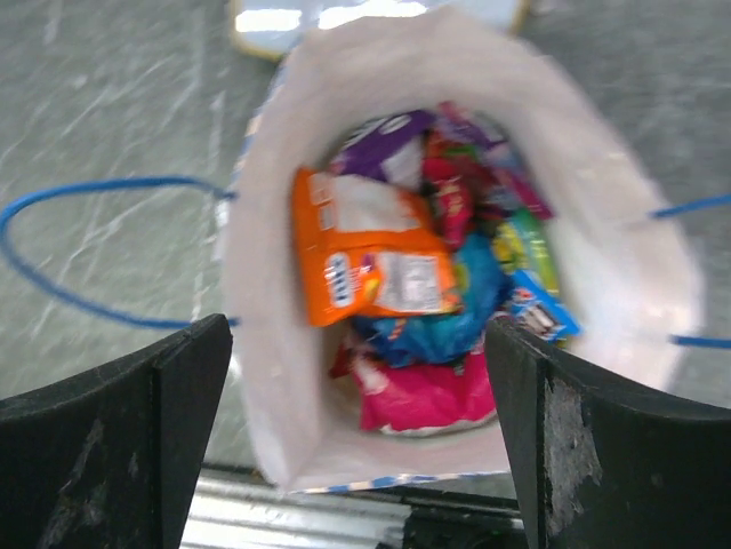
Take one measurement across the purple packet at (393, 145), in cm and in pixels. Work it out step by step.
Real size ≈ 6.7 cm
Endpoints: (351, 136), (422, 151)
Apparent size = √((422 − 351)² + (151 − 136)²) = 73 px
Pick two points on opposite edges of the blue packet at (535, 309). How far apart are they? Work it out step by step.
Real size ≈ 5.3 cm
Endpoints: (514, 287), (563, 338)
Apparent size = √((563 − 514)² + (338 − 287)²) = 71 px
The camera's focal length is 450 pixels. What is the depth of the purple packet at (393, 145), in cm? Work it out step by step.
Depth = focal length × real size / apparent size = 450 × 6.7 / 73 = 41.3 cm
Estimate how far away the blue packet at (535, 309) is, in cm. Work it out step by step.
Depth = focal length × real size / apparent size = 450 × 5.3 / 71 = 33.6 cm
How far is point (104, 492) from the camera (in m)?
0.083
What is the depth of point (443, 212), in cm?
42.1
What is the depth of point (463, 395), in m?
0.367
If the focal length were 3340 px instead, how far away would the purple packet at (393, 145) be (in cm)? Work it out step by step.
Depth = focal length × real size / apparent size = 3340 × 6.7 / 73 = 306.5 cm
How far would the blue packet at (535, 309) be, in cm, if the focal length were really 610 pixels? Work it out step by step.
Depth = focal length × real size / apparent size = 610 × 5.3 / 71 = 45.5 cm
